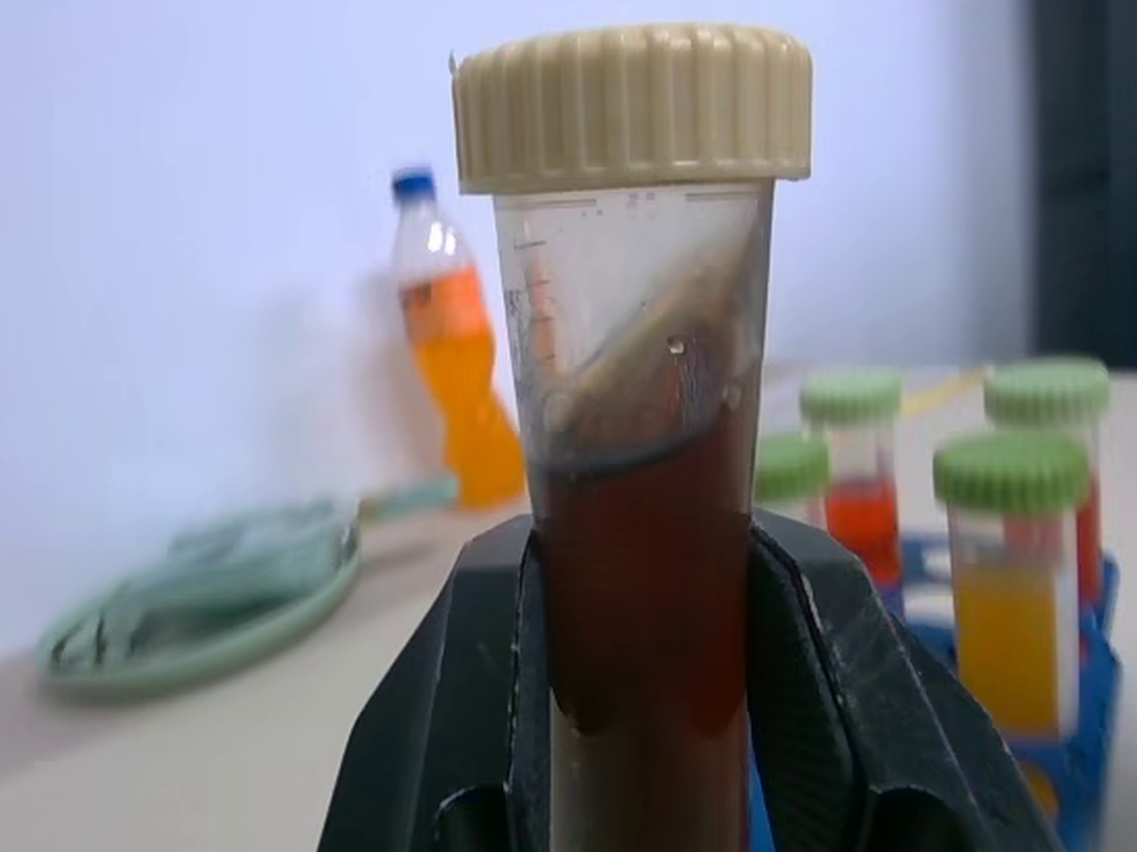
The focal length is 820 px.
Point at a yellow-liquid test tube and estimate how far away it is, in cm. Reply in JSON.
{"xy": [1010, 489], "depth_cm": 18.9}
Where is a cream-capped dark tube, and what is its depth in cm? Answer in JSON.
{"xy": [630, 149], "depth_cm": 6.5}
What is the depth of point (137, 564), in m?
0.575
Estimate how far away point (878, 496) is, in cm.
28.4
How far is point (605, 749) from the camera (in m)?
0.087
